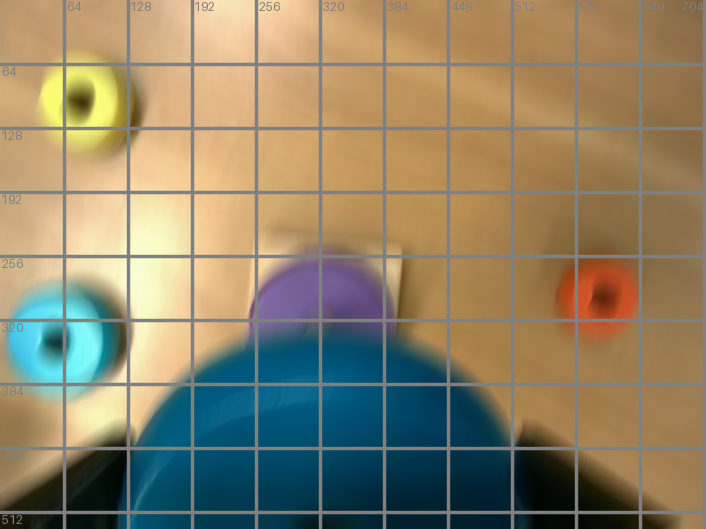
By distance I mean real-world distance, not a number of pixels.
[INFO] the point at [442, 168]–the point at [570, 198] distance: 0.078 m.
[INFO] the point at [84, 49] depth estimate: 0.287 m.
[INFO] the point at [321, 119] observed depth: 0.296 m.
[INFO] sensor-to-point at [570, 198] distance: 0.306 m.
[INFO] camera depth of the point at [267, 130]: 0.295 m.
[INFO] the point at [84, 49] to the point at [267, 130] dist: 0.116 m.
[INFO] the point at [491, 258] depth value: 0.306 m.
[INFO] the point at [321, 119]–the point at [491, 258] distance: 0.129 m.
